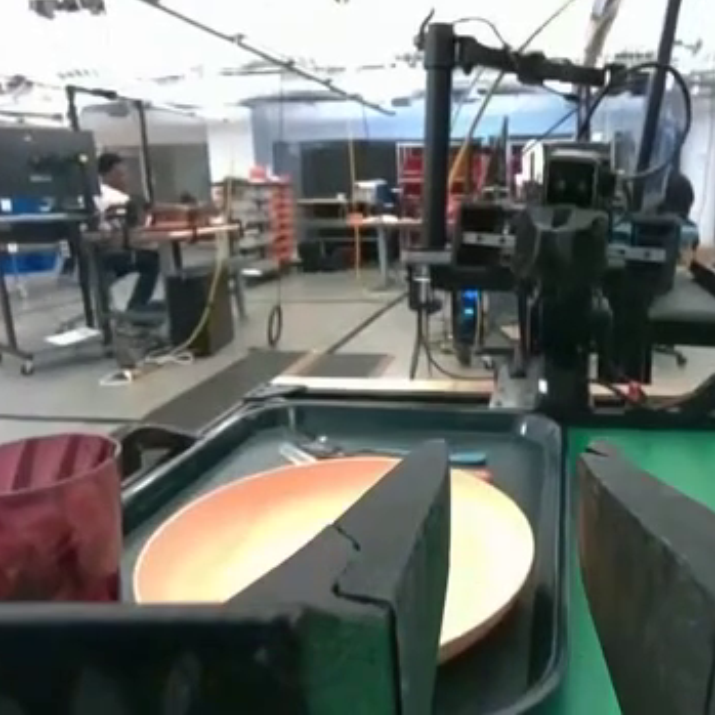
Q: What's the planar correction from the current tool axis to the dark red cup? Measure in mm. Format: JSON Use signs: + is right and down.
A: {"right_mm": -211, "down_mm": 114}
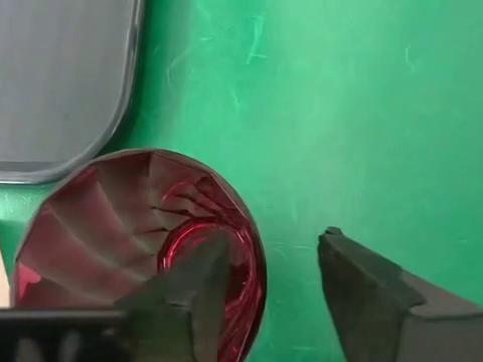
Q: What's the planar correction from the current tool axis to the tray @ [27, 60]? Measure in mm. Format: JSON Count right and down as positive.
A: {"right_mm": -172, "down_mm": -60}
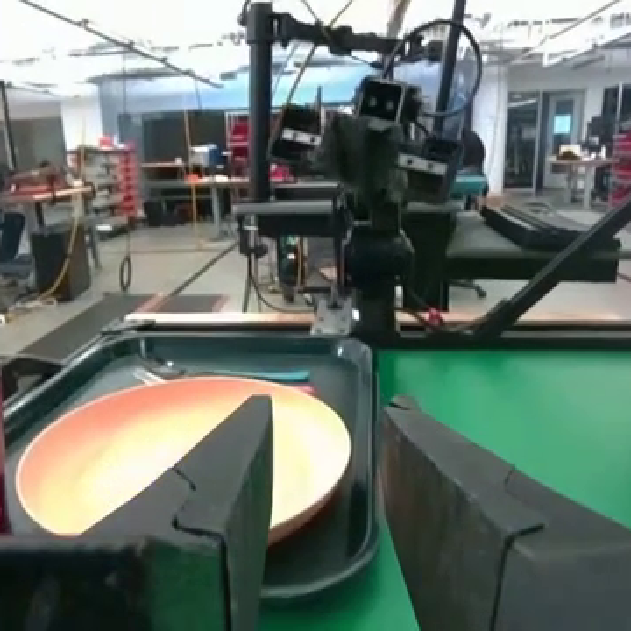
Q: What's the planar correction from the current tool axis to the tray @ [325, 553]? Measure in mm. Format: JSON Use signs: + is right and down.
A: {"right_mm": 24, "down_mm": 223}
